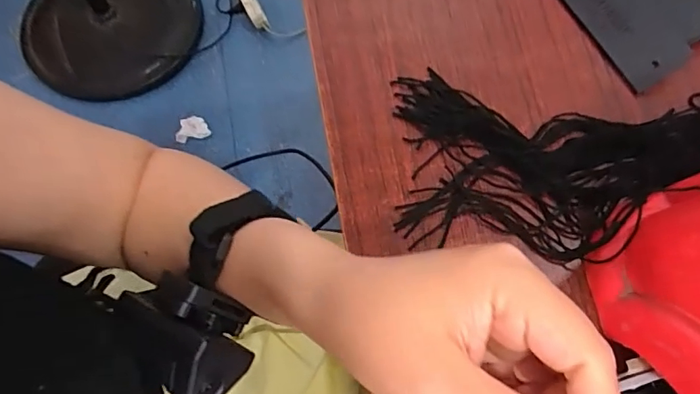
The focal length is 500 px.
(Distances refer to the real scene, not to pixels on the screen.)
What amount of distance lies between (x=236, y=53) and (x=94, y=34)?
0.310 m

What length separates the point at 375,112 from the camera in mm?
288

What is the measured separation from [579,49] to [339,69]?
5.76 inches

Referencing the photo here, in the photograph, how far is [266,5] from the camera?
52.23 inches

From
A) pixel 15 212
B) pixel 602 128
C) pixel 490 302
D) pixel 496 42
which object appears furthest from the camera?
pixel 496 42

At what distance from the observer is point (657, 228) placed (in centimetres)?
21.4

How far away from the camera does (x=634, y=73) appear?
11.05 inches

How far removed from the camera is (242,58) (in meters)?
1.289

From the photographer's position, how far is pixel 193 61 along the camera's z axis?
1.236m

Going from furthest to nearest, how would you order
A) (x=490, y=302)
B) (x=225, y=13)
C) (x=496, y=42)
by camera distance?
(x=225, y=13), (x=496, y=42), (x=490, y=302)

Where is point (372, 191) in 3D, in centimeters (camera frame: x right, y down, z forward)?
(1.3, -0.3, 27.0)

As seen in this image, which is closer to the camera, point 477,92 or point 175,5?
point 477,92

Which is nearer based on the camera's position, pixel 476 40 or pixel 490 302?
pixel 490 302

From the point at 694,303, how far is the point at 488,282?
108mm

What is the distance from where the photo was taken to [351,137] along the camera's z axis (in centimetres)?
28.4

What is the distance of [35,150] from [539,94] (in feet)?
0.841

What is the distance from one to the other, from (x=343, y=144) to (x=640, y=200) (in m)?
0.161

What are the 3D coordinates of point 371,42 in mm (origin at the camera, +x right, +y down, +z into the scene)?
(15, -92, 307)

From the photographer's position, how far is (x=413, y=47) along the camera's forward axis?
0.997ft

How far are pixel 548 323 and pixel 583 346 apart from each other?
11 mm

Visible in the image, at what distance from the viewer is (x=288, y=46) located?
4.110 feet

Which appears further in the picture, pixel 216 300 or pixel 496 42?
pixel 496 42

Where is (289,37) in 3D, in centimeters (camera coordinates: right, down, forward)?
(-13.6, -37.5, 124.5)
